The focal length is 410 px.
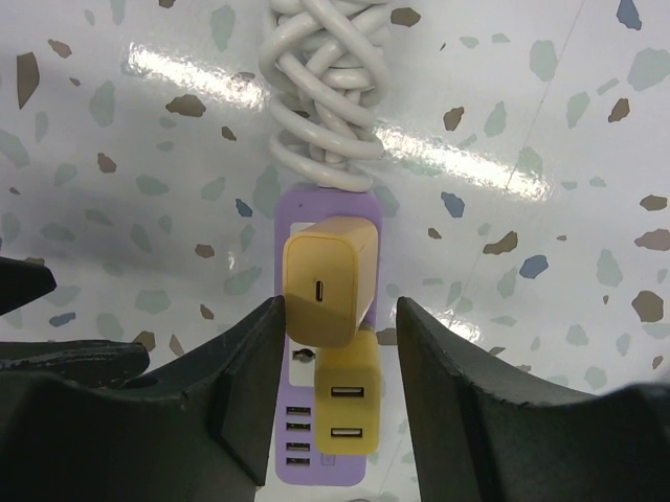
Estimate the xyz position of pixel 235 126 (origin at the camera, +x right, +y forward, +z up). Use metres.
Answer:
(-0.054, 0.204, 0.065)

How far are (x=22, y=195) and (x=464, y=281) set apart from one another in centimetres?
23.9

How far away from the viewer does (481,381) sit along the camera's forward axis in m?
0.073

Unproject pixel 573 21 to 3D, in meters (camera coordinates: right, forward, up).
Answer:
(0.109, 0.192, 0.112)

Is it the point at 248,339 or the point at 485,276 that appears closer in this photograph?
the point at 248,339

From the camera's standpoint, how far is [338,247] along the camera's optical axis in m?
0.139

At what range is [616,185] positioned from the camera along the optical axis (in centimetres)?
21.1

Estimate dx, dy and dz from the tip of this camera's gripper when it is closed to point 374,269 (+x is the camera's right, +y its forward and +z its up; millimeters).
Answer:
(14, 20, 13)

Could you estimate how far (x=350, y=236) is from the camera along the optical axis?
141 mm

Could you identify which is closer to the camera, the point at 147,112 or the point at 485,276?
the point at 147,112

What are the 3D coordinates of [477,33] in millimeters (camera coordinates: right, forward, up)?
(64, 193, 106)

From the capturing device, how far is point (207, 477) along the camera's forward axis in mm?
70

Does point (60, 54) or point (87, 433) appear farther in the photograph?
point (60, 54)

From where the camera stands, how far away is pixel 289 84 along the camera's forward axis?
0.172 m

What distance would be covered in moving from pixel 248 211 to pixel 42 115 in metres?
0.112

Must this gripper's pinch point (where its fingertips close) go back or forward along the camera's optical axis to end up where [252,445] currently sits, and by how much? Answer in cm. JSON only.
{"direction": "back", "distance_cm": 5.1}

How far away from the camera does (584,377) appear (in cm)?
23.9

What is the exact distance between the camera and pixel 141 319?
0.230 m

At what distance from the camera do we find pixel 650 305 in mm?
228

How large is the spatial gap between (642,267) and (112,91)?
29.1 cm

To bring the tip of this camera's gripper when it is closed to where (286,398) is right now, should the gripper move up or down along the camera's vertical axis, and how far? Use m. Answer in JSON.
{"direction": "down", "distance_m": 0.054}

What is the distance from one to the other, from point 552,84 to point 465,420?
19.3cm

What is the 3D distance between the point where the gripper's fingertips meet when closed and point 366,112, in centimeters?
8.2

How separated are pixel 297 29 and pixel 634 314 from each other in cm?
22.9

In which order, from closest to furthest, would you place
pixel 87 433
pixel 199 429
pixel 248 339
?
pixel 87 433 → pixel 199 429 → pixel 248 339

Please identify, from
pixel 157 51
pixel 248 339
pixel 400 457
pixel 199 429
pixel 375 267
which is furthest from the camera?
pixel 400 457

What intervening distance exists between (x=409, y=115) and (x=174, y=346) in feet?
0.591
